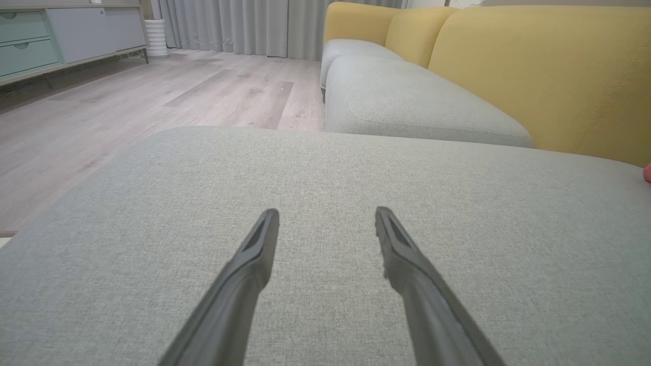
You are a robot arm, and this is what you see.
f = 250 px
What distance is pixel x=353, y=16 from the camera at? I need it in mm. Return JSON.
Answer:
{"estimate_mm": 2436}
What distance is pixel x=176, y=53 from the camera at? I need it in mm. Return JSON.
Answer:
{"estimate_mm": 3009}
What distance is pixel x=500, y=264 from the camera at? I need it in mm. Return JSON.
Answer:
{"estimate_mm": 220}
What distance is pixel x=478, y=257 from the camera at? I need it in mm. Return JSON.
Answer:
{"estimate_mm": 223}
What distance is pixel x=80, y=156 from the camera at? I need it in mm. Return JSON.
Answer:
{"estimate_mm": 974}
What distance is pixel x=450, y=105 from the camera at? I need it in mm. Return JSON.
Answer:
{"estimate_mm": 727}
